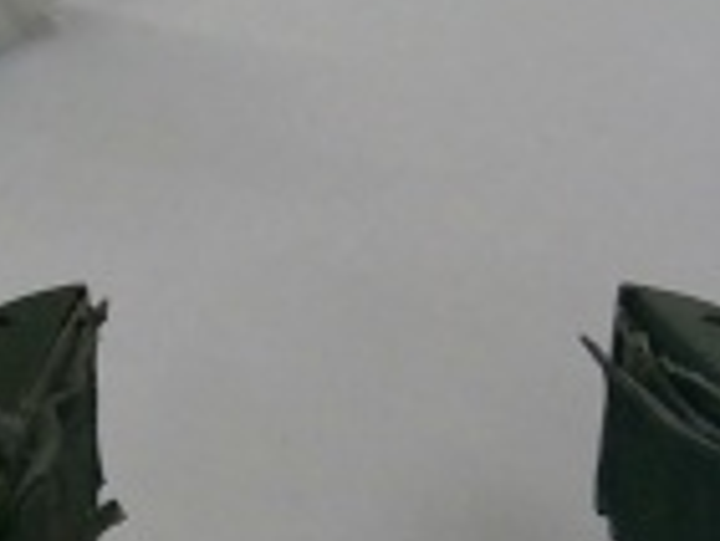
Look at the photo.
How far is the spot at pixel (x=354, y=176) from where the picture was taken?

20.3 cm

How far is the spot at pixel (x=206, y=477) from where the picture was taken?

15.9 cm

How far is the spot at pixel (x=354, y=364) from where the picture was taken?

17.1 cm

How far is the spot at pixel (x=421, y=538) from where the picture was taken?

14.8 cm

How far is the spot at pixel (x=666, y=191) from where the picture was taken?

18.9 cm

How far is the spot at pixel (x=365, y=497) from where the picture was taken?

15.4 cm

